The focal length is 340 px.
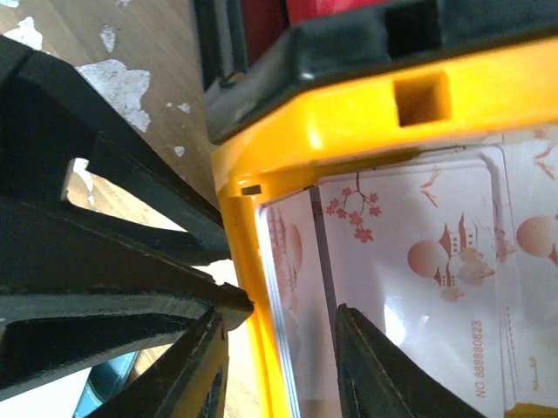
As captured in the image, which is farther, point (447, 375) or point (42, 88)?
point (447, 375)

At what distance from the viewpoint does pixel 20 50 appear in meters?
0.08

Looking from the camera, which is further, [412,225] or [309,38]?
[412,225]

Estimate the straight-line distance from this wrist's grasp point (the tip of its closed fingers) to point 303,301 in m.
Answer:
0.01

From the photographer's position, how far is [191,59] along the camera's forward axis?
13.8cm

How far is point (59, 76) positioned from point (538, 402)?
169 mm

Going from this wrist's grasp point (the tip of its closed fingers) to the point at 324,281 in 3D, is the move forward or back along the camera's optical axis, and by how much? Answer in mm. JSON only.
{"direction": "forward", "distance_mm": 22}

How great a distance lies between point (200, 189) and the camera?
146mm

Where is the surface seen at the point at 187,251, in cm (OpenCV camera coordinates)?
(-3.3, 1.5, 12.2)

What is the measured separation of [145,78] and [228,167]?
0.09 meters

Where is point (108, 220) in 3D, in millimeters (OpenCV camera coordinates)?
(-61, 4, 121)

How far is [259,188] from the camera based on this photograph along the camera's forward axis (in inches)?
3.51

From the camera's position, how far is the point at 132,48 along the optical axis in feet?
0.48

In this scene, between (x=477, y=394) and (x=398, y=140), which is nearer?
(x=398, y=140)

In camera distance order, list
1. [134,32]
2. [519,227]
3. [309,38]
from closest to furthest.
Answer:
1. [309,38]
2. [519,227]
3. [134,32]

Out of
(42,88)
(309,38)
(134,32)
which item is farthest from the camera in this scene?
(134,32)

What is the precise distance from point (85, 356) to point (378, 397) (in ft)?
0.25

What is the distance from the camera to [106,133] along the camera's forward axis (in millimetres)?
90

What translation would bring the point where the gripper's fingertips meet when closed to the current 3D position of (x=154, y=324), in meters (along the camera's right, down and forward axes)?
(-0.037, 0.001, 0.004)

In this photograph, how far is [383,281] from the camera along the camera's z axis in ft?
0.39

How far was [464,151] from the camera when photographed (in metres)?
0.10

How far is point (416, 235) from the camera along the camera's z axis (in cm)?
11.2

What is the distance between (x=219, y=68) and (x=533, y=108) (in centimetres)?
7.5

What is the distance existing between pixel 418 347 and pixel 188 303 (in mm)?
80

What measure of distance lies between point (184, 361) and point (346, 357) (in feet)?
0.14

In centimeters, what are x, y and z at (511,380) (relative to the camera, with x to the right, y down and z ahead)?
(7.4, 5.4, 10.8)

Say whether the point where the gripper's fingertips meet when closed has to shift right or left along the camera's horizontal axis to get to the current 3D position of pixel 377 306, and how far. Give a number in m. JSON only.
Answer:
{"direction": "right", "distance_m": 0.034}
